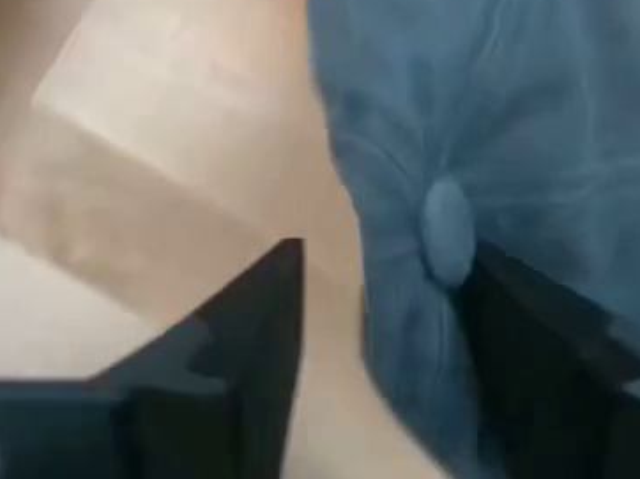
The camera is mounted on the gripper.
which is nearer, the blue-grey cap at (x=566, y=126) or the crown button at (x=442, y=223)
The crown button is in front.
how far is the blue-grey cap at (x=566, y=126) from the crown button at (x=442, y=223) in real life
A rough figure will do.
My estimate is 5 cm.
